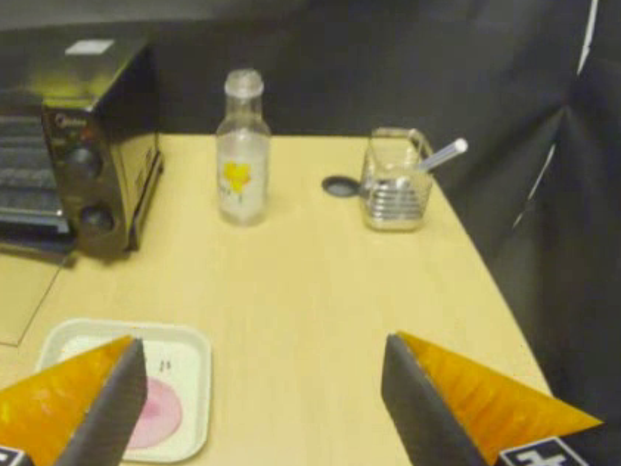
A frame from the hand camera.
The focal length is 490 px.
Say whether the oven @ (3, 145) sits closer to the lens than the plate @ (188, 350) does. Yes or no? no
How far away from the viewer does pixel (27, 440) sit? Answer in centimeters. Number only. 8.3
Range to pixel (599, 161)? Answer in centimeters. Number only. 80.0
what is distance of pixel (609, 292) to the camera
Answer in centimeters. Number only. 78.7
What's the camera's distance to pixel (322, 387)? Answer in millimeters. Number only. 395
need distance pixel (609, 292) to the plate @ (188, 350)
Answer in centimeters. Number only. 79.1
